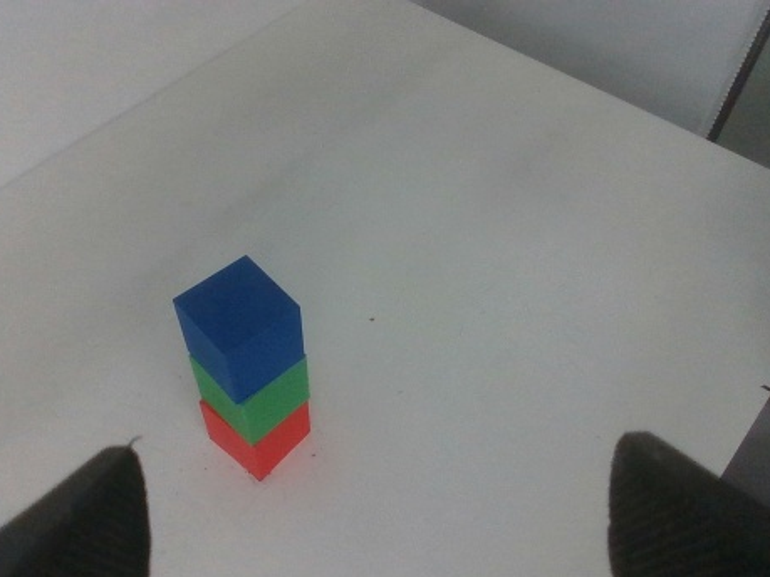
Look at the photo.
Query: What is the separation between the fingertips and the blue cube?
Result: approx. 307 mm
